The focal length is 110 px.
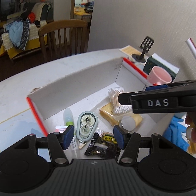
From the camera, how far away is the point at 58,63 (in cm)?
42.1

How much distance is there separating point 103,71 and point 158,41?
45.8 centimetres

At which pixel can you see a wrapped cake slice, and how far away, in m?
(107, 114), 0.283 m

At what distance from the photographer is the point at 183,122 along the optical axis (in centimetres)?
33.7

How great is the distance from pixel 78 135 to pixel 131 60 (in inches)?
16.13

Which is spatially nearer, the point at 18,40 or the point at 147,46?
the point at 147,46

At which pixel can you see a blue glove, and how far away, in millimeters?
(176, 131), 269 millimeters

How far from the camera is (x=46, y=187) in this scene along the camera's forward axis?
0.04 m

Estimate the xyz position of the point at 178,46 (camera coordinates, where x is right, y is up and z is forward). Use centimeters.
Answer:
(42.1, 26.8, 42.6)

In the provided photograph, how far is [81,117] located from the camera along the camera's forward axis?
0.28 metres

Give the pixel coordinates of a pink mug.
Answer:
(160,75)

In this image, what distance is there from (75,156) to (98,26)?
94.1cm

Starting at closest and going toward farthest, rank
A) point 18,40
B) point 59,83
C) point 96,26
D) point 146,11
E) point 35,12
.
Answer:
point 59,83 → point 146,11 → point 96,26 → point 18,40 → point 35,12

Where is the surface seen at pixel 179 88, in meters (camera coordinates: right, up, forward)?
(0.077, 0.009, 0.086)

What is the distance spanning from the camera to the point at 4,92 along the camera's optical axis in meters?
0.29

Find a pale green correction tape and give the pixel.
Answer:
(87, 123)

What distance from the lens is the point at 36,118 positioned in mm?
162

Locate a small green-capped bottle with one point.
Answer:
(68,116)

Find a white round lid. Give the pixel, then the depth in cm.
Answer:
[128,123], 25.7 cm

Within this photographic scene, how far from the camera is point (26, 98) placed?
0.18 metres

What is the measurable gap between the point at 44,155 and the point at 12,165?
0.705 feet

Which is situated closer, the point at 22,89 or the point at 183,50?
the point at 22,89

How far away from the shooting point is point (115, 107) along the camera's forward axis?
275mm
